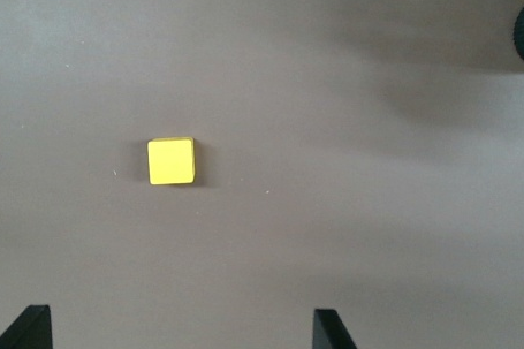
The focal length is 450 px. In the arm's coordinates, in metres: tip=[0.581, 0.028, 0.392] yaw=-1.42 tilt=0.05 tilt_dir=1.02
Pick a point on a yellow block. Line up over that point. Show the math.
Yellow block: at (171, 154)
Where the gripper would land: (216, 178)
Gap right in the picture ≈ -0.050 m
Gap up in the picture ≈ 0.035 m
Picture right, in the arm's axes = (cos(yaw), sin(yaw)) = (cos(-1.42), sin(-1.42)) = (0.150, -0.989)
Picture up, in the arm's axes = (-sin(yaw), cos(yaw)) = (0.989, 0.150)
Move = gap right · picture right + gap up · picture up = -0.050 · (0.150, -0.989) + 0.035 · (0.989, 0.150) = (0.027, 0.055) m
New position = tip + move = (0.581, 0.028) + (0.027, 0.055) = (0.608, 0.083) m
Length of the move = √(0.027² + 0.055²) = 0.061 m
Lined up before the move (within 0.02 m)? 0.061 ≥ 0.02, so no
